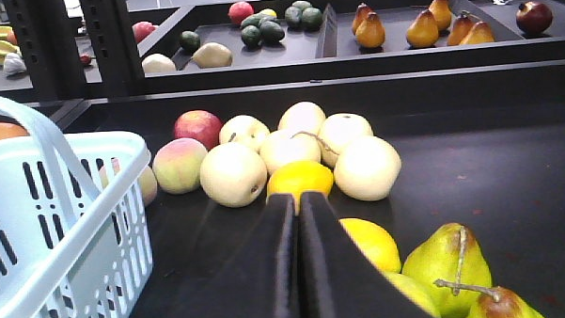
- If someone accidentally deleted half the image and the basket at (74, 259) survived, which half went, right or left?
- right
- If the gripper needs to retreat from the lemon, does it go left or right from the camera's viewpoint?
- left
